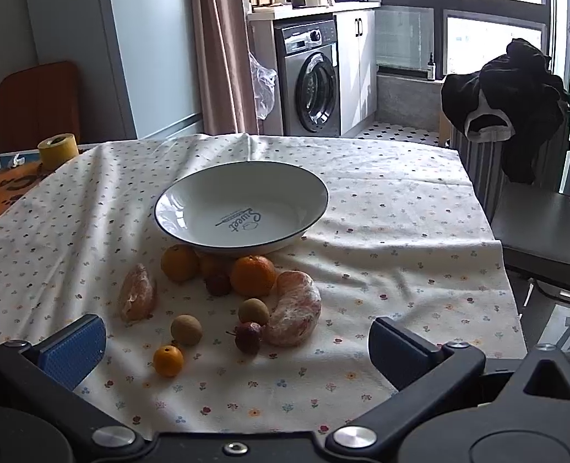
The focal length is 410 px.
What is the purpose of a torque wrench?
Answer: A torque wrench is used to tighten a fastener to a specified torque.
How far away does the spot at pixel (444,7) sit from the point where this was shot? No need to be exact.
Answer: 2.4 m
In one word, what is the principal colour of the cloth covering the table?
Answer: White
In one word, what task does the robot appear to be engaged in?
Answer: Sorting
Estimate the camera's range to the spot at pixel (10,54). No need to be exact.
Answer: 1.2 m
the yellow tape roll near (57,150) further than 1.5 m from cam
(Y/N)
Answer: N
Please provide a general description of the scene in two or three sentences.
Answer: A table covered with a patterned white cloth holds a large pale bowl and a scattering of round fruits and other items, with two dark gripper fingers visible at the lower edge. A roll of tape rests near the left side of the table. Behind the table are a front-loading washing machine, a curtain, a window and a chair with dark clothing draped over it.
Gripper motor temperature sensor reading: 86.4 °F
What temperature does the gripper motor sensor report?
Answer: 86.4 °F
Which one is farther, camera-wise: the spot at pixel (5,224) or the spot at pixel (455,63)?
Answer: The spot at pixel (455,63)
